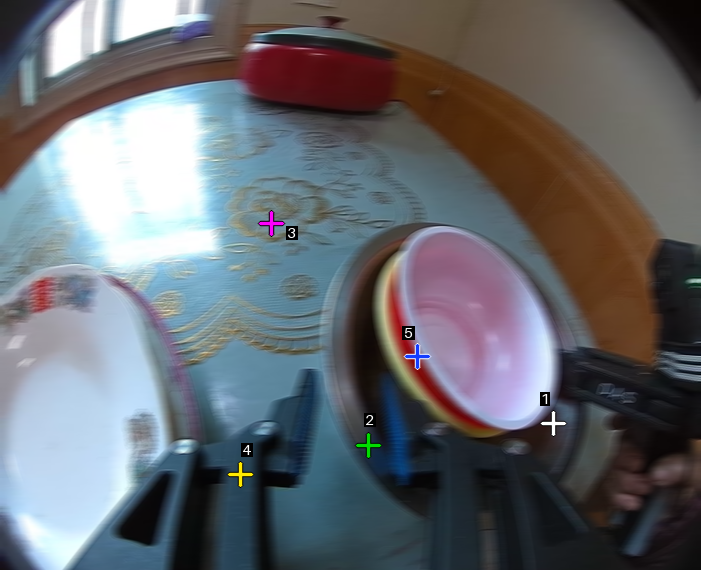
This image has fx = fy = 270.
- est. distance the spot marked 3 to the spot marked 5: 169 mm
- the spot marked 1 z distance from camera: 124 mm
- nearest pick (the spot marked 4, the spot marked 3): The spot marked 4
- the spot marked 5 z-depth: 98 mm
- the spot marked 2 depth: 89 mm
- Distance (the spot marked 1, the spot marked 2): 133 mm
